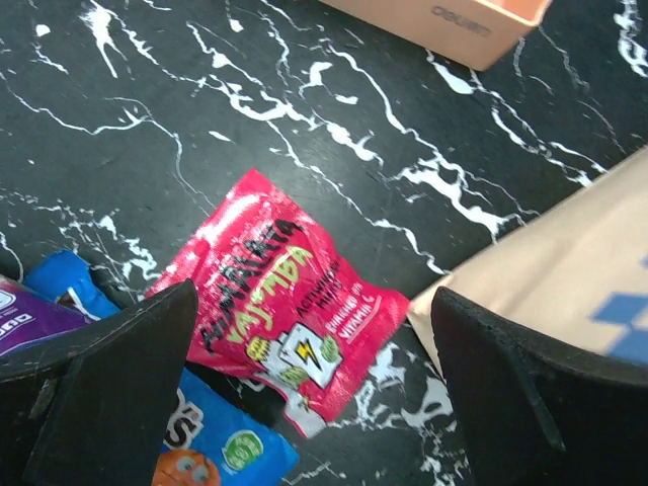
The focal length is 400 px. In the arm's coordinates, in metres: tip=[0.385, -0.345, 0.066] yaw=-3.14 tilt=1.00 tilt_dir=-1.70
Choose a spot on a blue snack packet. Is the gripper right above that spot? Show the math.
Blue snack packet: pixel (215, 446)
Where the gripper would land: (297, 295)
Gap right in the image: about -0.034 m
Gap up in the image: about -0.062 m
Image right, in the arm's axes = (cos(yaw), sin(yaw)) = (cos(-3.14), sin(-3.14)) = (-1.000, -0.002)
Image up, in the arm's axes = (-sin(yaw), cos(yaw)) = (0.002, -1.000)
Move = gap right * image right + gap up * image up = -0.034 * (-1.000, -0.002) + (-0.062) * (0.002, -1.000) = (0.034, 0.062) m
New position = tip + move = (0.385, -0.345) + (0.034, 0.062) = (0.419, -0.283) m
Length of the move = sqrt(0.034^2 + 0.062^2) = 0.071 m
Lined up (within 0.02 m)? 0.071 >= 0.02, so no
